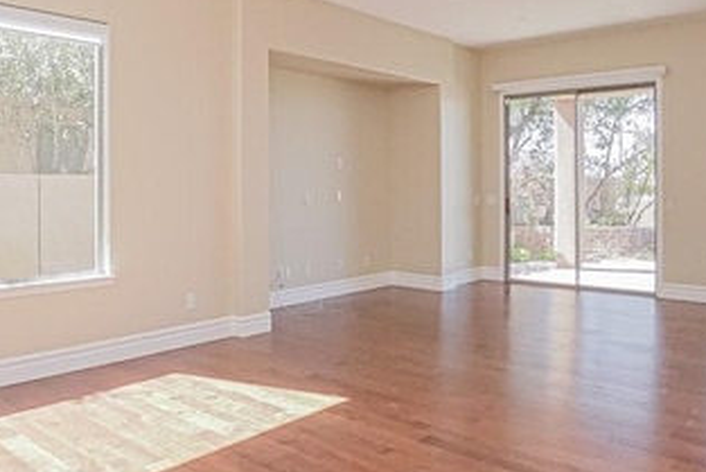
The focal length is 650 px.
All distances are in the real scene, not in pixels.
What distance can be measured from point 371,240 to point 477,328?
253cm

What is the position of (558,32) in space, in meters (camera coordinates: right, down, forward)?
(2.39, -2.43, 7.80)

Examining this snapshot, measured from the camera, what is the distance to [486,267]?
9.00 m

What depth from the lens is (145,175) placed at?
191 inches

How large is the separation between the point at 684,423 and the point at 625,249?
4643mm

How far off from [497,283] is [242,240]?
14.1ft

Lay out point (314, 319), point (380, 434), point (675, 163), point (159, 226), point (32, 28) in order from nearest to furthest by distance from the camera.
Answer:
point (380, 434)
point (32, 28)
point (159, 226)
point (314, 319)
point (675, 163)

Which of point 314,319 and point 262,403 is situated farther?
point 314,319

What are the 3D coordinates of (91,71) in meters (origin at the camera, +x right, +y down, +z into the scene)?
(-1.95, -1.22, 4.54)

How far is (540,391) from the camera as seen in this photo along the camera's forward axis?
427 cm

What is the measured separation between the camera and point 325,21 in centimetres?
617

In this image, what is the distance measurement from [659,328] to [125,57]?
5.14 meters

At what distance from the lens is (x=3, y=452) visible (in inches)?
121

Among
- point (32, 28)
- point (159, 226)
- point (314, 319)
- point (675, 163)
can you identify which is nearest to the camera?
point (32, 28)

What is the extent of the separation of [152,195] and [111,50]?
113cm

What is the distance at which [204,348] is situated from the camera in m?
5.14

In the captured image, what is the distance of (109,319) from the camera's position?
4.69 metres

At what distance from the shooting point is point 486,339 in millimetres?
5613

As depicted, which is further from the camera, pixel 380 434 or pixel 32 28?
pixel 32 28

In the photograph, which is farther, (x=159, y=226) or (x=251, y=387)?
(x=159, y=226)

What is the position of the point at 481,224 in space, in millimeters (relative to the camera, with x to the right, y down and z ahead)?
(1694, -186, 9031)

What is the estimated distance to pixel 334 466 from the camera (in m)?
3.09

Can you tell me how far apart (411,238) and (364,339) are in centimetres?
301
